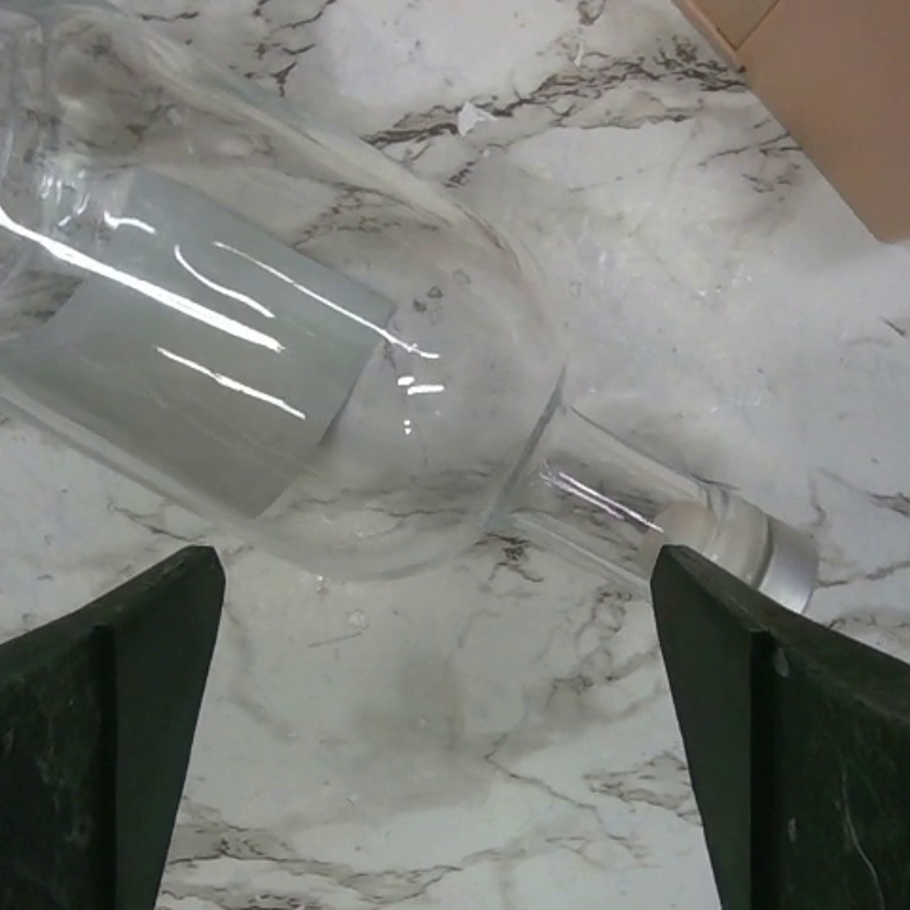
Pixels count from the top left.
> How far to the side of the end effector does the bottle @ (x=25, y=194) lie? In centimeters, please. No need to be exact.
Left by 10 cm
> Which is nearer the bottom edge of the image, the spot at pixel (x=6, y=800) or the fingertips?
The spot at pixel (x=6, y=800)
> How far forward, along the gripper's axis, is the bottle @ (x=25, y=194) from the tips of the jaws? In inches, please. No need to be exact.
3 in
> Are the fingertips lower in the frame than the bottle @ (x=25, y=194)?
Yes
